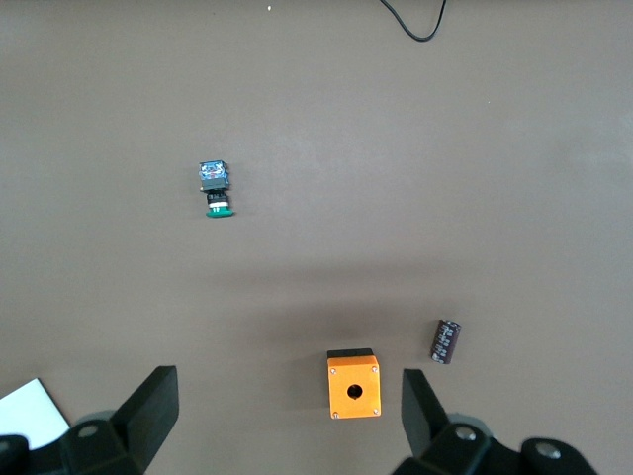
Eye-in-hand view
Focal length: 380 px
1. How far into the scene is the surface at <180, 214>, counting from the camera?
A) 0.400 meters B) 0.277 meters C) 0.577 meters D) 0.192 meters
C
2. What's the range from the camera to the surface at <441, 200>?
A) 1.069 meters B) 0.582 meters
B
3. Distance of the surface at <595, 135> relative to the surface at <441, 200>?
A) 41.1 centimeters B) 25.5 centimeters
B
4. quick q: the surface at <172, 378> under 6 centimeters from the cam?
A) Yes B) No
B
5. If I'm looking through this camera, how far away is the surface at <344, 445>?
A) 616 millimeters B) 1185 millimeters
A
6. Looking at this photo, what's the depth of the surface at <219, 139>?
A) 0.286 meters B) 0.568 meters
B
